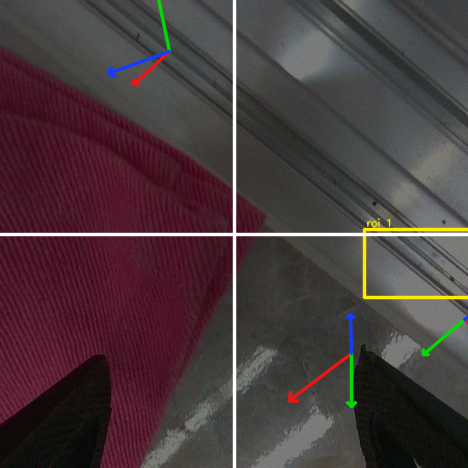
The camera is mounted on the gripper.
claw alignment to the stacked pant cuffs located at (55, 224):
Left: 5 cm; up: 3 cm
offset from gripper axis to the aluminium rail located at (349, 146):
Right: 3 cm; up: 5 cm
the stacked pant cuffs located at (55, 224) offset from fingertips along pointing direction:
2 cm
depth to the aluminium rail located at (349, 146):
9 cm
